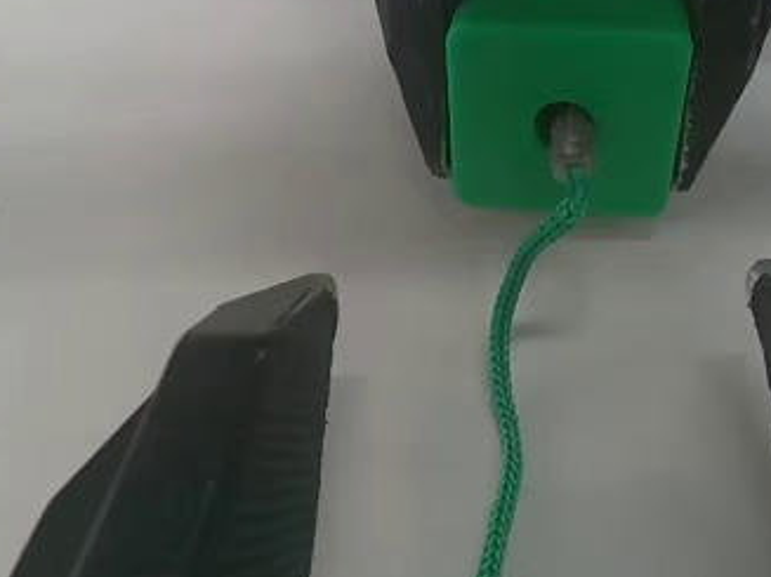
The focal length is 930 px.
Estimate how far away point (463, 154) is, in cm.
11.9
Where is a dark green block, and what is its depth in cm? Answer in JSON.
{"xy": [574, 15], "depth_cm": 10.9}
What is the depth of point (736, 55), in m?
0.110
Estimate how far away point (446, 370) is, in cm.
11.4
